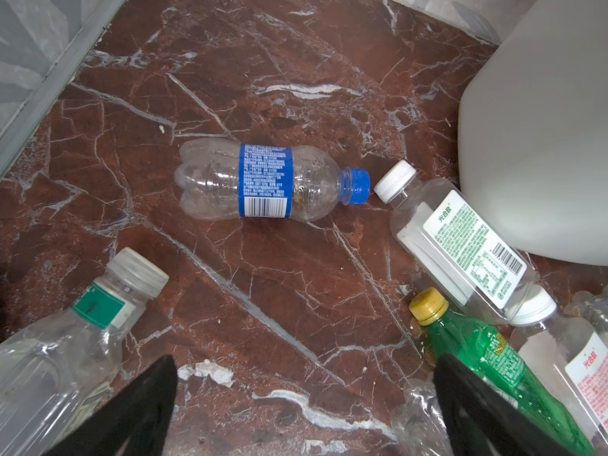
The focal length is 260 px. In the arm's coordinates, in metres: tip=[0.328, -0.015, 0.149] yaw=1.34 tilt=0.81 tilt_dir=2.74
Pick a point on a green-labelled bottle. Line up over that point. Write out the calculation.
Green-labelled bottle: at (464, 336)
Spot straight below the gripper: (275, 341)
Gap right in the image ≈ 0.155 m
Gap up in the image ≈ 0.002 m
Image right, in the arm's axes = (cos(yaw), sin(yaw)) = (cos(1.34), sin(1.34)) = (0.229, 0.973)
Image up, in the arm's axes = (-sin(yaw), cos(yaw)) = (-0.973, 0.229)
Move = gap right × image right + gap up × image up = 0.155 × (0.229, 0.973) + 0.002 × (-0.973, 0.229) = (0.034, 0.151) m
Target = tip + move = (0.328, -0.015) + (0.034, 0.151) = (0.362, 0.136) m
Distance to move = √(0.034² + 0.151²) = 0.155 m
Already lined up (within 0.02 m)? 0.155 ≥ 0.02, so no
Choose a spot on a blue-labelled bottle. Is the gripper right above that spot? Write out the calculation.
Blue-labelled bottle: at (236, 180)
Spot straight below the gripper: (275, 341)
Gap right in the image ≈ -0.036 m
Gap up in the image ≈ 0.110 m
Image right, in the arm's axes = (cos(yaw), sin(yaw)) = (cos(1.34), sin(1.34)) = (0.229, 0.973)
Image up, in the arm's axes = (-sin(yaw), cos(yaw)) = (-0.973, 0.229)
Move = gap right × image right + gap up × image up = -0.036 × (0.229, 0.973) + 0.110 × (-0.973, 0.229) = (-0.115, -0.010) m
Target = tip + move = (0.328, -0.015) + (-0.115, -0.010) = (0.213, -0.025) m
Distance to move = √((-0.115)² + (-0.010)²) = 0.115 m
Lined up (within 0.02 m)? 0.115 ≥ 0.02, so no
